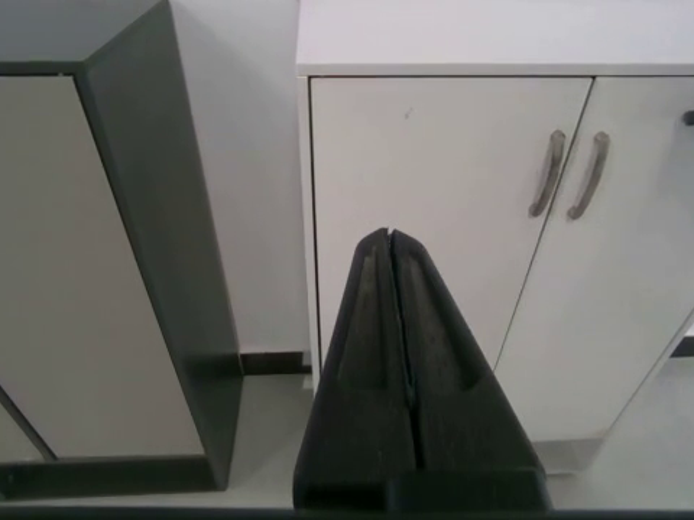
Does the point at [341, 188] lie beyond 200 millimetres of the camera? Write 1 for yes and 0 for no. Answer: 1
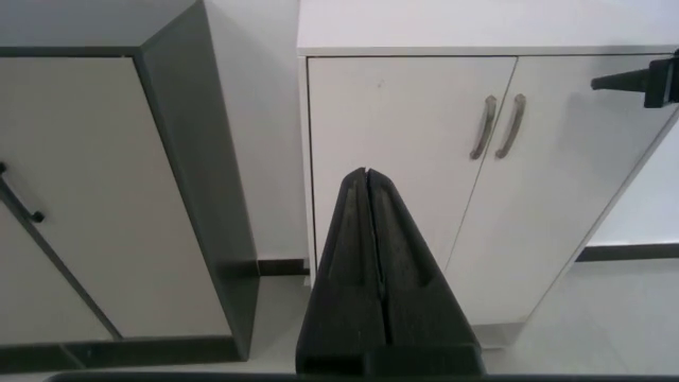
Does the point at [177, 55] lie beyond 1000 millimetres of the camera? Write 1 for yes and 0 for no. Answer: 0
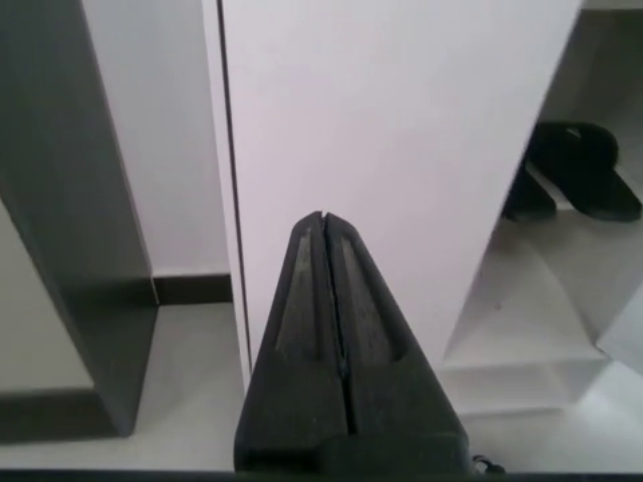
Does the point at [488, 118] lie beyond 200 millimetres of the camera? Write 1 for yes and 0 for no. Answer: 1
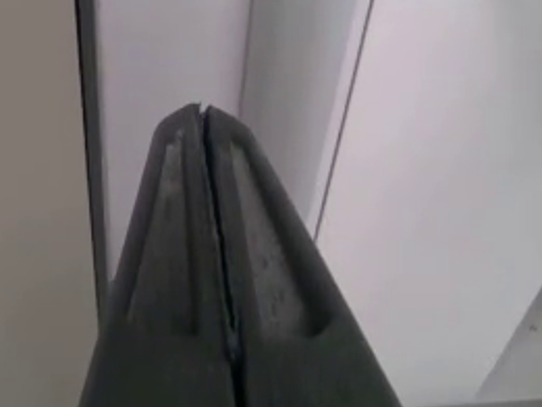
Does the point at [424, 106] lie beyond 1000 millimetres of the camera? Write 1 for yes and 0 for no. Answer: 0
